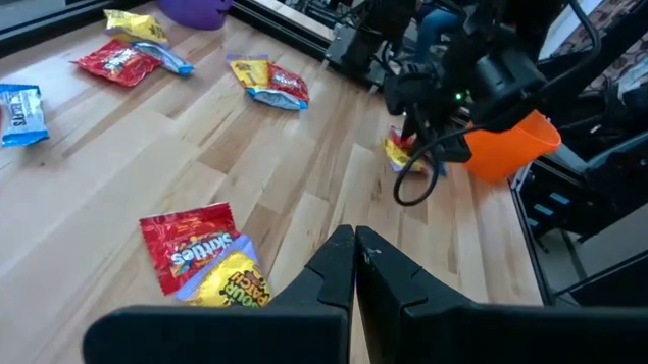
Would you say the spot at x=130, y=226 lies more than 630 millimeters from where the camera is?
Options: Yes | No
No
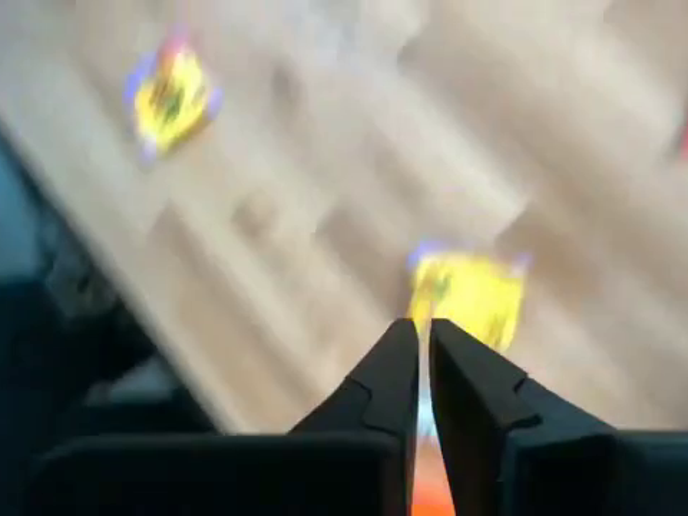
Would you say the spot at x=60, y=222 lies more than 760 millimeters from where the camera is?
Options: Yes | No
No
